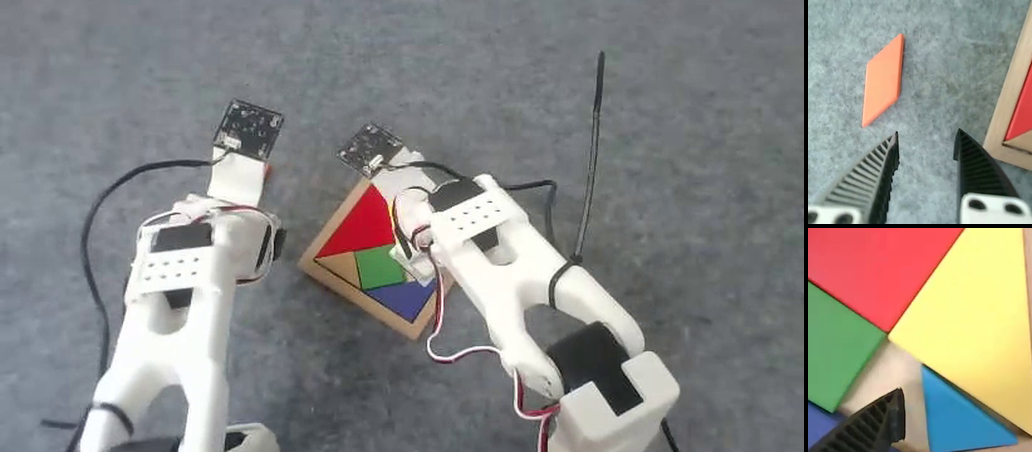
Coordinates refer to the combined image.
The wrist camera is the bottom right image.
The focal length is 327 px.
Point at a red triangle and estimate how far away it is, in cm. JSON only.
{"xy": [866, 247], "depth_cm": 11.7}
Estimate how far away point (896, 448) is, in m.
0.134
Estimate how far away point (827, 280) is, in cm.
11.8
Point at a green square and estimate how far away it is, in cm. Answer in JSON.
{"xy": [811, 341], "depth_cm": 12.1}
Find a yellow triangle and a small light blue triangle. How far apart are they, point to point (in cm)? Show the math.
Yellow triangle: at (982, 320), depth ≈ 12.5 cm
Small light blue triangle: at (956, 422), depth ≈ 12.9 cm
Offset in the image plane ≈ 4.1 cm
Depth offset = 12.9 - 12.5 = 0.4 cm
Distance = √(offset in the image plane² + depth offset²) = √(4.1² + 0.4²) = 4.1 cm
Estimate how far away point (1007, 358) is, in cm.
12.8
